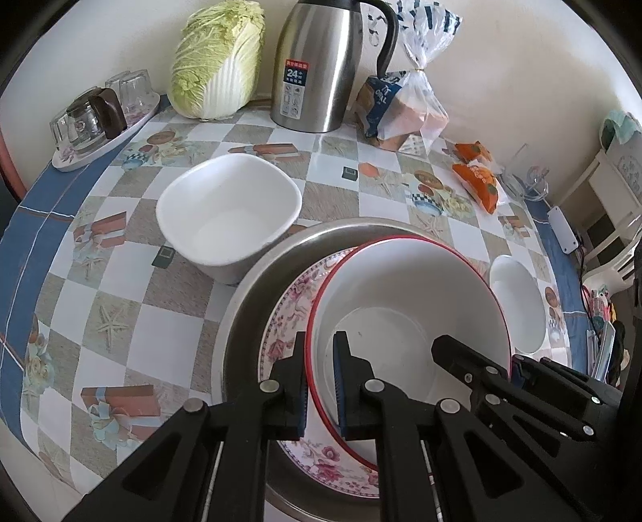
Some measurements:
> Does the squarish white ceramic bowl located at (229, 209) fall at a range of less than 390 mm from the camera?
Yes.
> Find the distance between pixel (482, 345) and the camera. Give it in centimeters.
11.9 cm.
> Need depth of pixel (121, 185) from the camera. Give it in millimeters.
235 mm.
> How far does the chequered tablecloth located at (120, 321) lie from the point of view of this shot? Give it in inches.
6.7 in.
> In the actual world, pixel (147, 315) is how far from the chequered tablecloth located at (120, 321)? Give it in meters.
0.032 m.
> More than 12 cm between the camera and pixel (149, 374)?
Yes.
